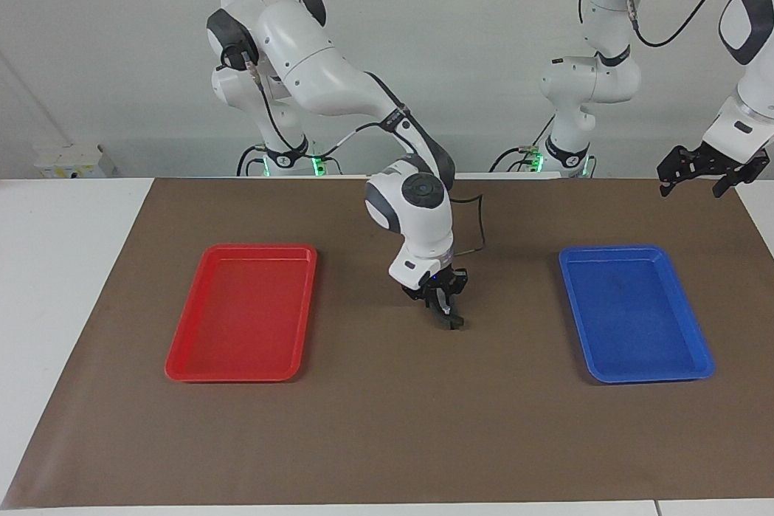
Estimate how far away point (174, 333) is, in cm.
95.1
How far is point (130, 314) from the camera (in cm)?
98.4
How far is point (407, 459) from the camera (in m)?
0.824
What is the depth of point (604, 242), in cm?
111.9
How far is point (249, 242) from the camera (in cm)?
108.6
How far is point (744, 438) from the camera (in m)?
0.860
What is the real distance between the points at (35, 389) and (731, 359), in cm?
140.6
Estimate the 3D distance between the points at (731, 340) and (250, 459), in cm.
100.9
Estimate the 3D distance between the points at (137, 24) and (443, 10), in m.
1.004
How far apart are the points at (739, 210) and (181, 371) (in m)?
1.397
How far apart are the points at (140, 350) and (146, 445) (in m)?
0.204
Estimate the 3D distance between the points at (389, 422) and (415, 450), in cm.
7.0
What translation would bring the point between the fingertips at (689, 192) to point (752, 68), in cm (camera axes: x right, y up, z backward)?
-3.8, 12.5, 20.6
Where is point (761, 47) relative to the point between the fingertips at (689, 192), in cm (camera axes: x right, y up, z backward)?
-4.1, 14.2, 22.5
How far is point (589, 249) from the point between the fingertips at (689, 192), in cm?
31.8
